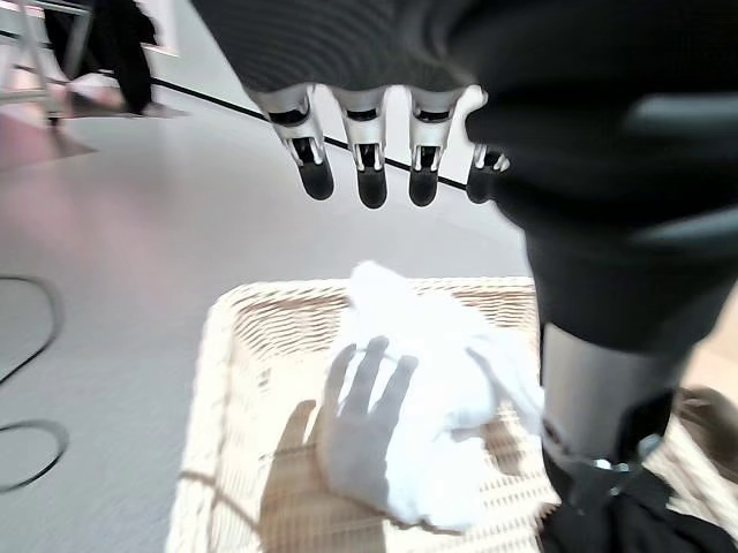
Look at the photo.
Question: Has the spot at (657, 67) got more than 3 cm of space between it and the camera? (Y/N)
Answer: Y

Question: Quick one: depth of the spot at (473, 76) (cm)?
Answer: 6

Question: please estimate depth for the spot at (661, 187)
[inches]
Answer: 2

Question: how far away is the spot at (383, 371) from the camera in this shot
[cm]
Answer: 28

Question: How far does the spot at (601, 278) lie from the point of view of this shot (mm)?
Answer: 64

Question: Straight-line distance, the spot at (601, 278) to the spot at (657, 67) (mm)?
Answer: 32

